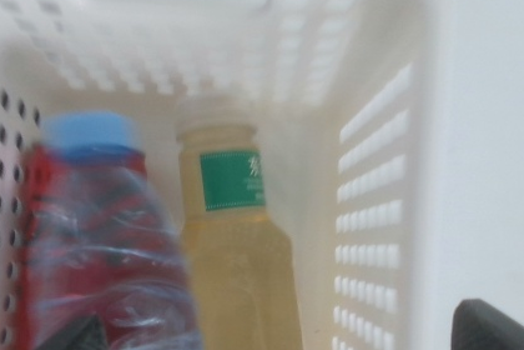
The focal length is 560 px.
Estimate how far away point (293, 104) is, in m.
0.296
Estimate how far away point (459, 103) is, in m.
0.325
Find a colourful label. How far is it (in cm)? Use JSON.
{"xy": [231, 168], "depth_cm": 26.0}
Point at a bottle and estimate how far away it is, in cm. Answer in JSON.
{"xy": [236, 245], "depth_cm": 25.8}
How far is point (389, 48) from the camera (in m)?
0.261
